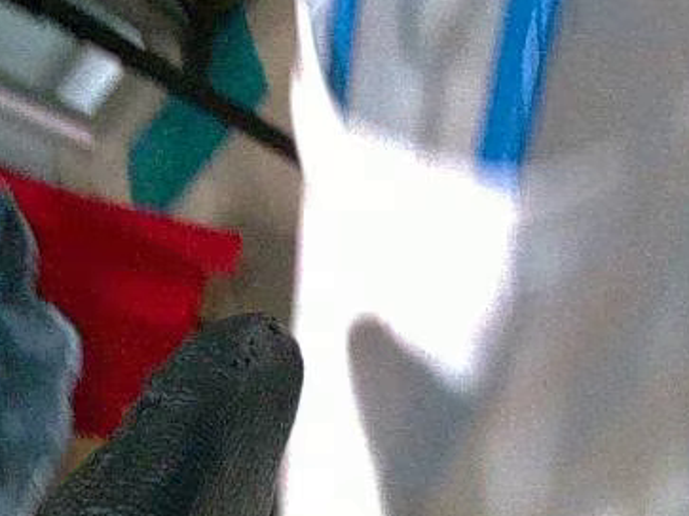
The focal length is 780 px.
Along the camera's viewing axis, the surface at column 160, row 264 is 1.014 m out.
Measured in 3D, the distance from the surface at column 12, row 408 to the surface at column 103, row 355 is 0.165 m.
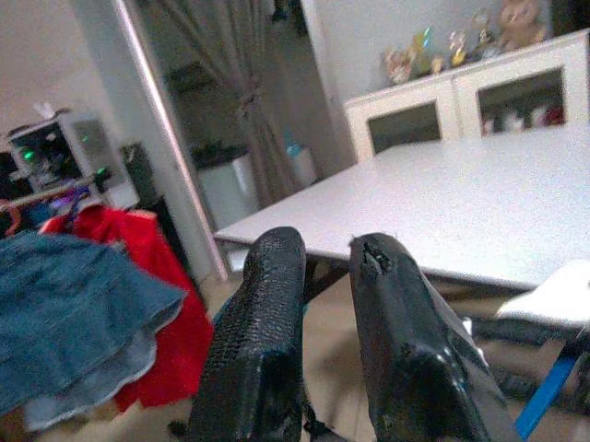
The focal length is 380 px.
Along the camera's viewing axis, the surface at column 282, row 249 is 0.085 m out.
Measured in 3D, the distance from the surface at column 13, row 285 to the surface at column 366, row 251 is 0.894 m.
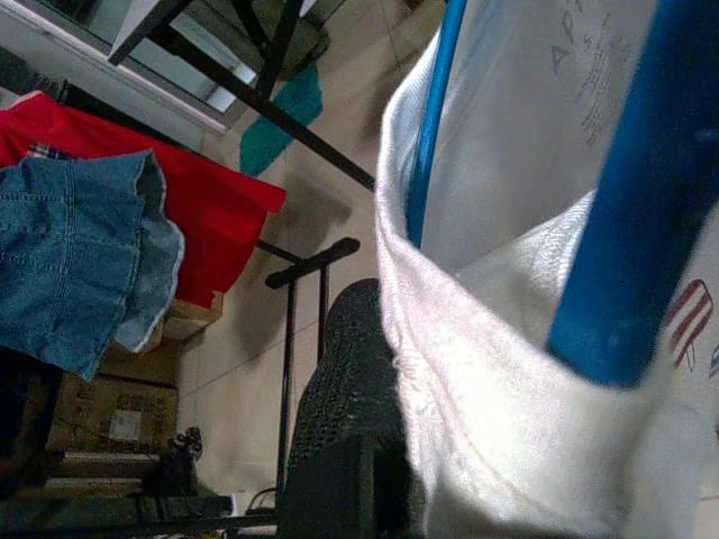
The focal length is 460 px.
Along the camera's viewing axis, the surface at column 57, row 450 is 1.266 m out.
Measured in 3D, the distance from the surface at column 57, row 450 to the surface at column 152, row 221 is 0.856 m.
